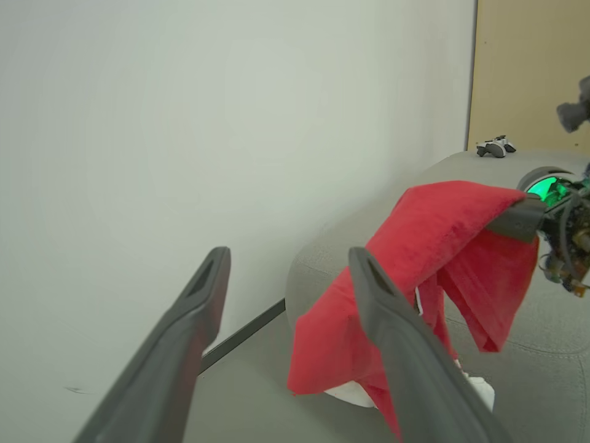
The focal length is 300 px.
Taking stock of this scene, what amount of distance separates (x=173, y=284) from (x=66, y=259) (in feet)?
0.761

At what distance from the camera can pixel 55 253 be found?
0.555m

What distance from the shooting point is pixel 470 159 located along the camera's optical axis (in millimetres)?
1092

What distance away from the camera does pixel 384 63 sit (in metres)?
1.127

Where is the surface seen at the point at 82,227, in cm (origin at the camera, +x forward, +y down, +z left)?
(58.1, 1.3, 42.4)

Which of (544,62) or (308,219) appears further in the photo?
(544,62)

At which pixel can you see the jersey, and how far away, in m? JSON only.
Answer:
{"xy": [431, 246], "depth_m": 0.173}

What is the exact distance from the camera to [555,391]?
0.348 m

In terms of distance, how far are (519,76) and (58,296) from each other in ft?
7.610

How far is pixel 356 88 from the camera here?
104.6 cm

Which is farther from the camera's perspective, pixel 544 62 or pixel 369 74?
pixel 544 62

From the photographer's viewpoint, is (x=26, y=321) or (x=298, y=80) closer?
(x=26, y=321)

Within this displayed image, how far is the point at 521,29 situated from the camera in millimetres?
1604

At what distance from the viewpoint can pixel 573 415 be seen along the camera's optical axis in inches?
13.49

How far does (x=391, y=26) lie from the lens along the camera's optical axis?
1.111 metres

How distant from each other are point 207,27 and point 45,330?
0.719 m

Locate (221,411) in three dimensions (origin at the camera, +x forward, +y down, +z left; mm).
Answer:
(694, 463, 180)

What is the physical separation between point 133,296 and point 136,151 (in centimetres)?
32.3
